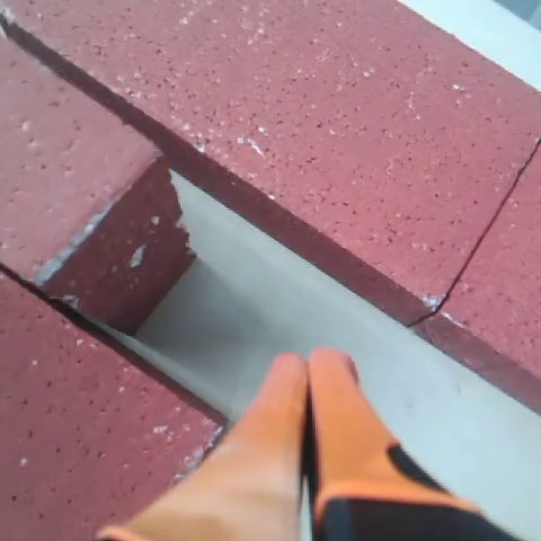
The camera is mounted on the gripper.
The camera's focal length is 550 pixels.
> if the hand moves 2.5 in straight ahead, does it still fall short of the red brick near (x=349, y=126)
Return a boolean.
true
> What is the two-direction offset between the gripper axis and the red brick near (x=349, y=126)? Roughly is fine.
Shift 0.02 m right and 0.04 m up.
